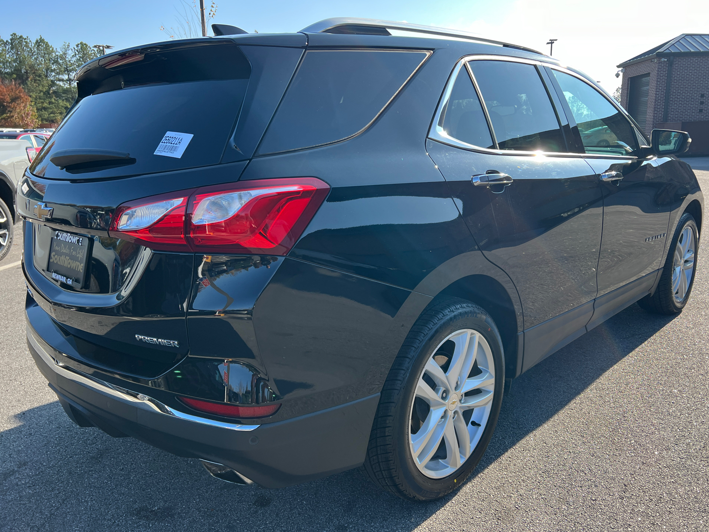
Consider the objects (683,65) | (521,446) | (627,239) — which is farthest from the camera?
(683,65)

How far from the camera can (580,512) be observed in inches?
83.8

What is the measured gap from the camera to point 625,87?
3243cm

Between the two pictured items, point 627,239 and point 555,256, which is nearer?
point 555,256

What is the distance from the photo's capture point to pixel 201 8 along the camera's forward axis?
1720 cm

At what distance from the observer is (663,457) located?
8.12 ft

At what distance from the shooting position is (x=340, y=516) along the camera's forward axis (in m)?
2.13

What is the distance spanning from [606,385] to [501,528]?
4.88ft

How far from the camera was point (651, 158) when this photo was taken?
11.5ft

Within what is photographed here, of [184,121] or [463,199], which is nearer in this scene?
[184,121]

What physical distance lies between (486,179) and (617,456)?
145cm

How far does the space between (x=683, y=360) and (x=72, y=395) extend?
3506 millimetres

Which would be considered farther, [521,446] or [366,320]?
[521,446]

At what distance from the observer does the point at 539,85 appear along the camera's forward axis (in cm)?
282

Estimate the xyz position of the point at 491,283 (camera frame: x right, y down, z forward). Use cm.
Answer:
(59, 8, 231)

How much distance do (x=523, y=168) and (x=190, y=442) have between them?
1762 millimetres

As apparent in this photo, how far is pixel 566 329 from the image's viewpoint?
2847mm

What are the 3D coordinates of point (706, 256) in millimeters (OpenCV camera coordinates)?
(4017, -109, 6113)

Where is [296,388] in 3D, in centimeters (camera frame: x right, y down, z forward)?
(-17, 37, 160)

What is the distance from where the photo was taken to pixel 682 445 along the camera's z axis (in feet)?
8.41

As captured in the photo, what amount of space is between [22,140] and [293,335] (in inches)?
303

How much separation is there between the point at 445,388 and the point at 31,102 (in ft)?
290

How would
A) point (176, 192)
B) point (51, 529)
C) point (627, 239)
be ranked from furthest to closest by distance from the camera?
point (627, 239)
point (51, 529)
point (176, 192)
